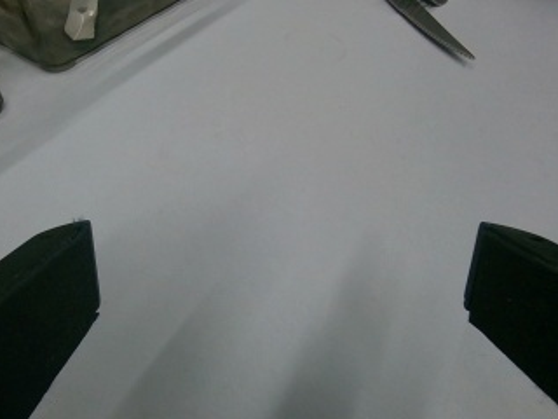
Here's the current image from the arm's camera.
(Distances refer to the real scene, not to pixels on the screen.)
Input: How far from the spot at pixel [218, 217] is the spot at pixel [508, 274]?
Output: Approximately 105 mm.
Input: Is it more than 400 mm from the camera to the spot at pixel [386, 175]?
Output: Nope.
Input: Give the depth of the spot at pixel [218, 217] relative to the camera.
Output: Around 156 mm.
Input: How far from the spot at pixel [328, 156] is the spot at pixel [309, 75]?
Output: Estimated: 66 mm.
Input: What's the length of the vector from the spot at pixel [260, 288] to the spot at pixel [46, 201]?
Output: Somewhere around 94 mm.
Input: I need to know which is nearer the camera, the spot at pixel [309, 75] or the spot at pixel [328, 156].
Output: That would be the spot at pixel [328, 156].
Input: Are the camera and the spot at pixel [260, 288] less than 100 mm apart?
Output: Nope.
